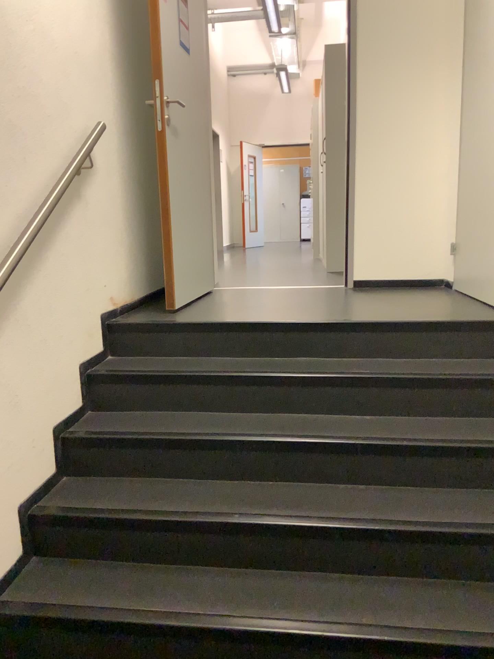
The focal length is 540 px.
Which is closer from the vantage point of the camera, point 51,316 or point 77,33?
point 51,316

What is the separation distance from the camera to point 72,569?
70.4 inches

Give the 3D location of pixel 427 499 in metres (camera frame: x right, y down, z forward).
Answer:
(0.62, 0.60, 1.85)

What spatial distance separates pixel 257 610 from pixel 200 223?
206 cm

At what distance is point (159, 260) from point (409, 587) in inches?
86.3

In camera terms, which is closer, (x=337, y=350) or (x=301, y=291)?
(x=337, y=350)

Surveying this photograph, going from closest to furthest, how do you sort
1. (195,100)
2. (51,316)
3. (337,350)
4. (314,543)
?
1. (314,543)
2. (51,316)
3. (337,350)
4. (195,100)

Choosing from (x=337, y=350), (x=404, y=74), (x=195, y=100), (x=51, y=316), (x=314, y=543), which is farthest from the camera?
(x=404, y=74)

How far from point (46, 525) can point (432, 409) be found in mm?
1478

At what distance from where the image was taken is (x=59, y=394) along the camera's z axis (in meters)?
2.09

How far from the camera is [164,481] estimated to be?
2.02 m

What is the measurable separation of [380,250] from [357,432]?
180cm

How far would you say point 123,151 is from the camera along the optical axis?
2.85 meters

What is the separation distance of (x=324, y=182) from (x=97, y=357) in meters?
3.22

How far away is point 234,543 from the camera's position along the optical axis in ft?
5.81

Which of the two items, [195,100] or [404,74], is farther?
[404,74]

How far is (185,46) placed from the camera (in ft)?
9.48

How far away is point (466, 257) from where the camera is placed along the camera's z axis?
10.3ft

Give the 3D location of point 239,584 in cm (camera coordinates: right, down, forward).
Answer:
(-2, 81, 169)

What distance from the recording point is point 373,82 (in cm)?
336

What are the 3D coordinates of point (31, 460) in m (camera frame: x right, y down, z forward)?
(-0.73, 0.47, 1.84)

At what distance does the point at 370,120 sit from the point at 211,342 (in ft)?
6.16

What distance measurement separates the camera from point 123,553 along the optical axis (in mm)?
1812
